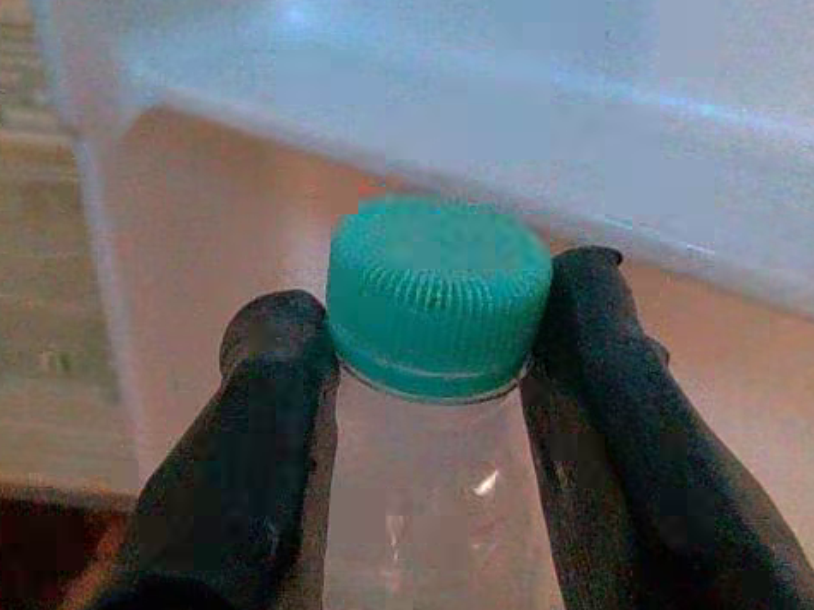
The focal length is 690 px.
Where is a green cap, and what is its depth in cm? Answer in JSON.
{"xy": [437, 283], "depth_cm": 8.4}
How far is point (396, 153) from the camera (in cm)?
14.7
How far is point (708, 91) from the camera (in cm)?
16.0
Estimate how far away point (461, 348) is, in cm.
8.6
